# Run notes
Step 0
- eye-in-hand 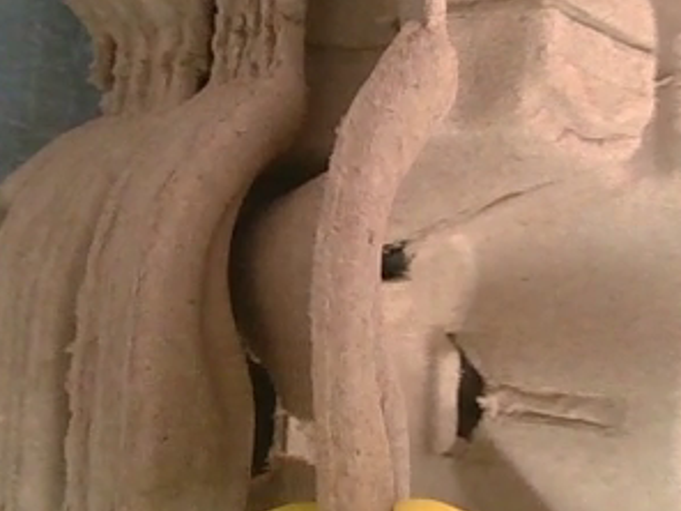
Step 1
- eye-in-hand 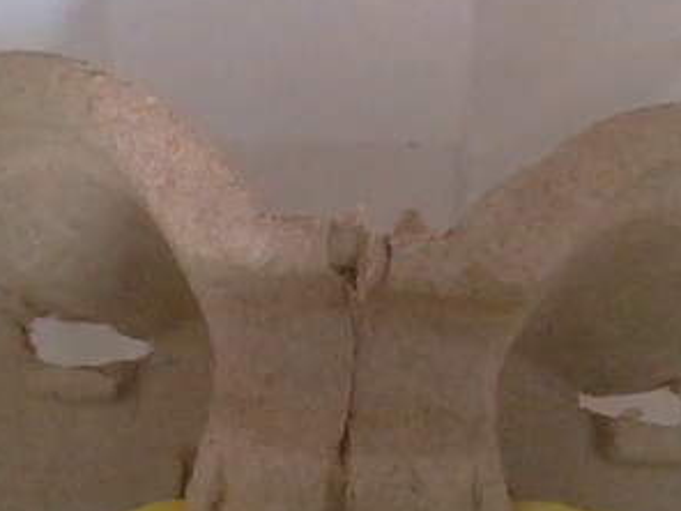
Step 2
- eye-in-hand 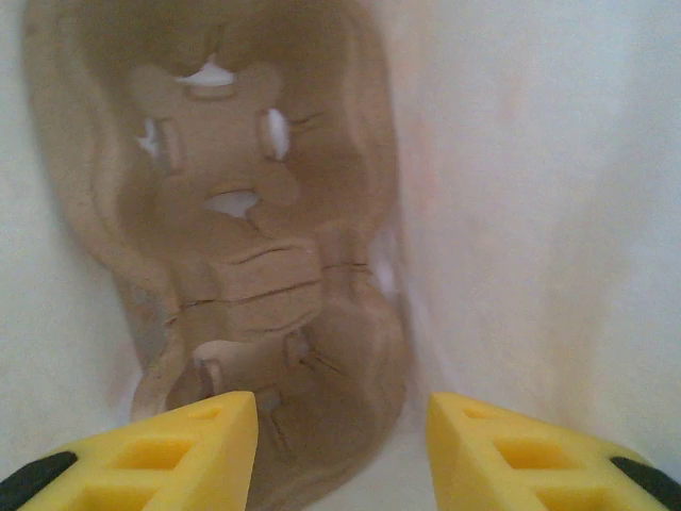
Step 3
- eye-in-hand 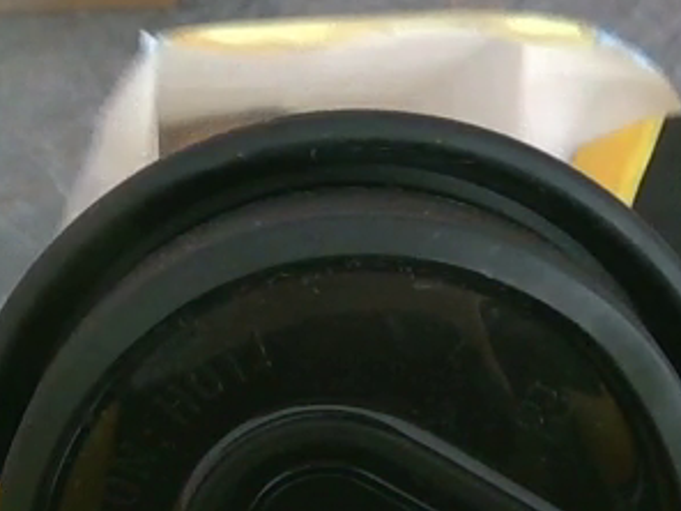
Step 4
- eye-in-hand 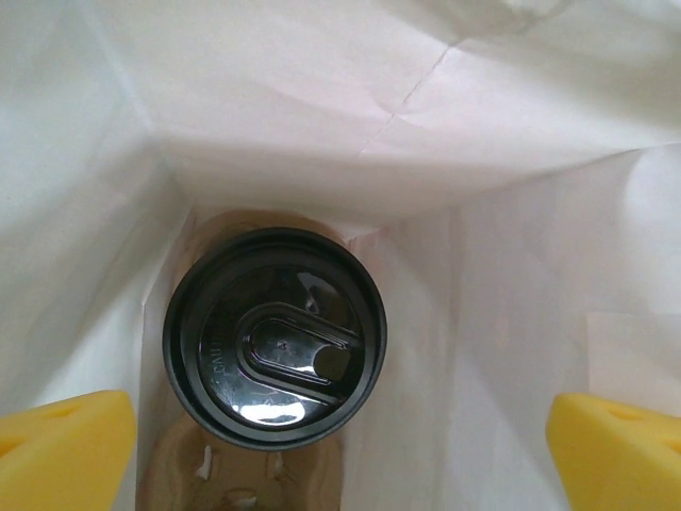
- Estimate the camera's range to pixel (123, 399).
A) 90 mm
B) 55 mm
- A)
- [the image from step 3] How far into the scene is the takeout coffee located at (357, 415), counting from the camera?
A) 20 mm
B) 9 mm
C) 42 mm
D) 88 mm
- D)
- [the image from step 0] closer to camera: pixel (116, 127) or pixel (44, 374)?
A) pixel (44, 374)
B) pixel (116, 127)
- A)
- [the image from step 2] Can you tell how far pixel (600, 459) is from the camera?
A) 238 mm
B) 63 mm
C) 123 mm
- B)
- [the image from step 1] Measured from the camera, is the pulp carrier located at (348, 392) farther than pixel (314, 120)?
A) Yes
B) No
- B)
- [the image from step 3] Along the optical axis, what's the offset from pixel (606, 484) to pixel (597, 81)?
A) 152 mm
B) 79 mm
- A)
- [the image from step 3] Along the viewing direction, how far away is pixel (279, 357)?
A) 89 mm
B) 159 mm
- A)
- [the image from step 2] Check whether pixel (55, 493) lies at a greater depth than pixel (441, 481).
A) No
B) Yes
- A)
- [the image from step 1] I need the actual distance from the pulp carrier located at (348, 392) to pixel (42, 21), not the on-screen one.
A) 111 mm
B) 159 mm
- B)
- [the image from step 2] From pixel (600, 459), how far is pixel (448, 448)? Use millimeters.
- 25 mm
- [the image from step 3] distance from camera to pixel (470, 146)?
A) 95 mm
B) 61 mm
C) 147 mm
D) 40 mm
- A)
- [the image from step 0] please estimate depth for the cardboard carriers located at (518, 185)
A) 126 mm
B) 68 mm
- A)
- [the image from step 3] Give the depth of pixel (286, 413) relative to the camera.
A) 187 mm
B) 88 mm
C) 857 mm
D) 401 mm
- B)
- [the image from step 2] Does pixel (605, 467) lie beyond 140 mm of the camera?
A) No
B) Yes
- A)
